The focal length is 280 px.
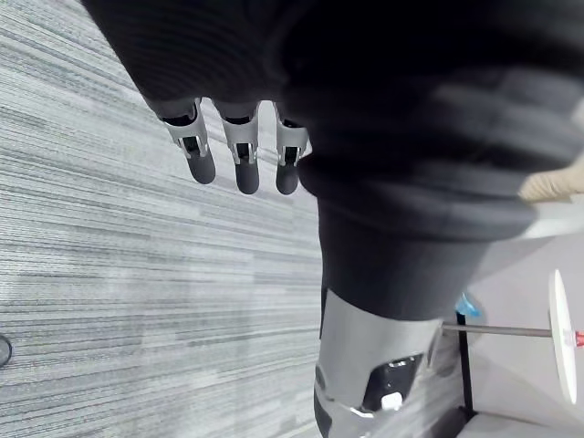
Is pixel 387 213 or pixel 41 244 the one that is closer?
pixel 387 213

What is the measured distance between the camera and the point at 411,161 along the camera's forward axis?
6.2 cm

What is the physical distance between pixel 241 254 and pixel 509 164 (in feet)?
2.31

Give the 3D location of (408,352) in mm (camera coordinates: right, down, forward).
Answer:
(35, 40, 87)

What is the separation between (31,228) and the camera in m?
0.45

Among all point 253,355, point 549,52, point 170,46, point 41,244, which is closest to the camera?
point 549,52

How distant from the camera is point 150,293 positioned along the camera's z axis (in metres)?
0.57

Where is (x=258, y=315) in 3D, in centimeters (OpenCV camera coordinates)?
(-10.8, 23.8, 74.6)

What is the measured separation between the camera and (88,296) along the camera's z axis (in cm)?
49.4

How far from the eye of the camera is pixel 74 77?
0.52 m

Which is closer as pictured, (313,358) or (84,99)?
(84,99)

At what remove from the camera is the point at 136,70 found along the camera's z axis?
7.9cm

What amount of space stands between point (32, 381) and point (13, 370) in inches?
1.33

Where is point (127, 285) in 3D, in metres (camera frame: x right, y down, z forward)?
(-0.335, 0.113, 0.540)

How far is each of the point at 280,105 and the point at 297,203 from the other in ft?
2.72

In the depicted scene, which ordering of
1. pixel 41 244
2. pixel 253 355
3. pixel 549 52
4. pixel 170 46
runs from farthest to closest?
pixel 253 355 > pixel 41 244 > pixel 170 46 > pixel 549 52

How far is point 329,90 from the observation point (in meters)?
0.06

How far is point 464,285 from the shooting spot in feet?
0.29

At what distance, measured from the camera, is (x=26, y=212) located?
45.1 centimetres

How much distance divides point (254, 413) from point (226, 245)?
433 mm

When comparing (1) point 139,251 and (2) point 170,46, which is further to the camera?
(1) point 139,251

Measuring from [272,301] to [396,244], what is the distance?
749mm

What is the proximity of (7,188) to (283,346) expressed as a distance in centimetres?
68.3
